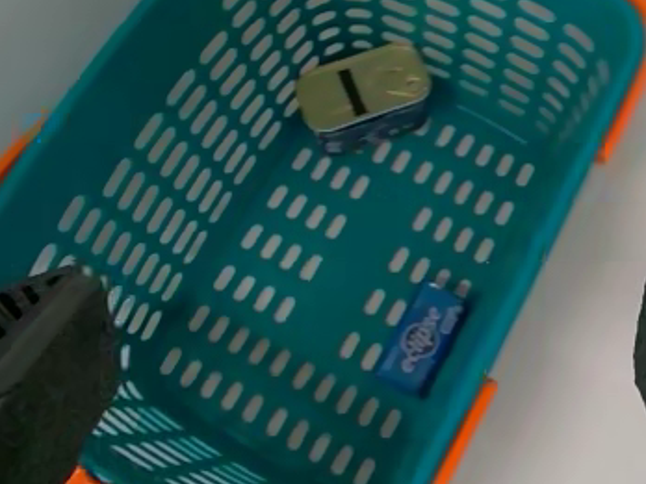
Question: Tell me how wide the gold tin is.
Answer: 6.7 centimeters.

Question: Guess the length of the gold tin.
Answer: 10.3 centimeters.

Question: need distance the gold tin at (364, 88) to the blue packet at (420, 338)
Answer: 19.5 centimeters.

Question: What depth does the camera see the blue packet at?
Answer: 51.4 centimeters.

